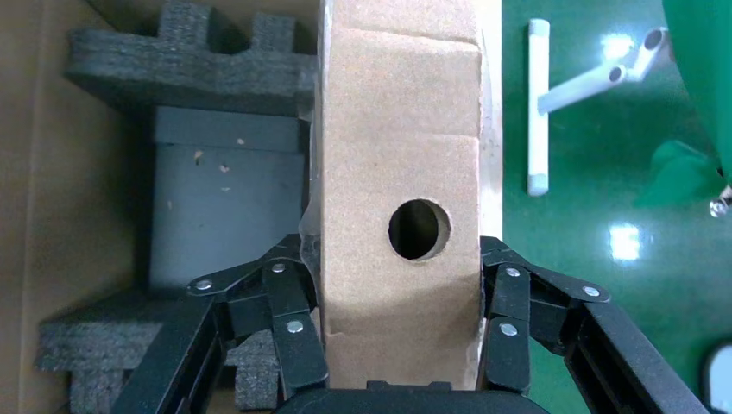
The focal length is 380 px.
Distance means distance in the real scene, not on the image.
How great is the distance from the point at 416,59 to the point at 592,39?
1316 millimetres

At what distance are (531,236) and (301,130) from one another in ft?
3.06

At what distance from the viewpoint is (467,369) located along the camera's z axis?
0.390 ft

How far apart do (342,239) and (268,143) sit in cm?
35.9

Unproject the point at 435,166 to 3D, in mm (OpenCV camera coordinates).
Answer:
(20, -13, 114)

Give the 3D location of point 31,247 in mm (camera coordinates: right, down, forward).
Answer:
(-261, 28, 288)

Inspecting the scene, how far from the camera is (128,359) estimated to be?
309 mm

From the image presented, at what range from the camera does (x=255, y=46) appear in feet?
1.16

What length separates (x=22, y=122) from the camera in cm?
28.0

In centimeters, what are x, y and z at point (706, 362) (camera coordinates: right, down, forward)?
(116.3, 52.2, 128.5)

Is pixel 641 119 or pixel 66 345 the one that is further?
pixel 641 119

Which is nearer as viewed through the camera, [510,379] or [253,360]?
[510,379]

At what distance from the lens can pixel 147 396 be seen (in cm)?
7.3

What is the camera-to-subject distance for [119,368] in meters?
0.31

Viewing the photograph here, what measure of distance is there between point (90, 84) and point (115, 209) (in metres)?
0.13

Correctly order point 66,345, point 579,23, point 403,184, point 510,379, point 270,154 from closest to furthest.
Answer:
point 510,379
point 403,184
point 66,345
point 270,154
point 579,23

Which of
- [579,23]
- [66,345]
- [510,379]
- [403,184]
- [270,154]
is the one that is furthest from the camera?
[579,23]

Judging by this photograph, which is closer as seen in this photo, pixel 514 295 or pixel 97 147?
pixel 514 295

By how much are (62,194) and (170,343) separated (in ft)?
1.06

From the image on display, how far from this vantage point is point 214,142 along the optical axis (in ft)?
1.41

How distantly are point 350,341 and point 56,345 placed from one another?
31.4 cm

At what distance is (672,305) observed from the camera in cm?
127.4

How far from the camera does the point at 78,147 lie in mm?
340
